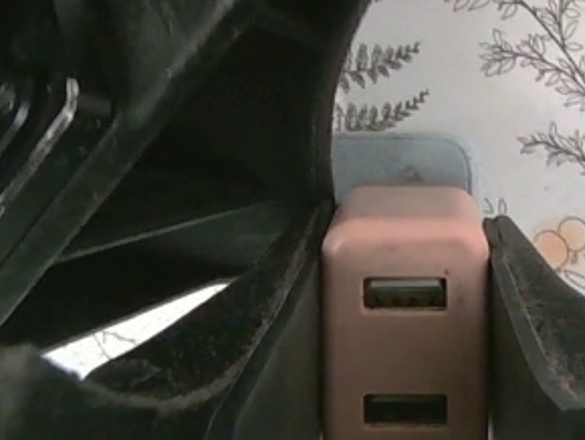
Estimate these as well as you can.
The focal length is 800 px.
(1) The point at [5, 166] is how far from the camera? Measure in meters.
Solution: 0.093 m.
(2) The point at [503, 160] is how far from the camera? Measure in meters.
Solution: 0.198 m.
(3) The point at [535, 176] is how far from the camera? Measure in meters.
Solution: 0.197 m.
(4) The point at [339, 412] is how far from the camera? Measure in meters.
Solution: 0.081 m.
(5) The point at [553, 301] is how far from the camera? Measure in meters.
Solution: 0.097 m.
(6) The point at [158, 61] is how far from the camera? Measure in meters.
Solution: 0.084 m.
